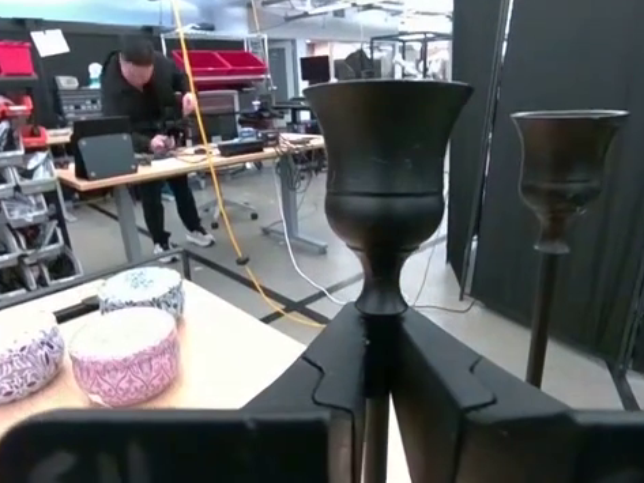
### Could you estimate how far the spot at (46, 249) is from the camera?
In camera coordinates, the spot at (46, 249) has a depth of 2.13 meters.

### Compare the depth of the spot at (64, 174) and the spot at (439, 373); which is closer to the camera?
Comparing how far the spot at (64, 174) and the spot at (439, 373) are from the camera, the nearer is the spot at (439, 373).

### Report the depth value at the spot at (350, 348).
From where the picture was taken, the spot at (350, 348) is about 0.08 meters away.

### farther from camera: the spot at (507, 151) or the spot at (79, 34)?
When the spot at (507, 151) and the spot at (79, 34) are compared by camera distance, the farther is the spot at (79, 34).

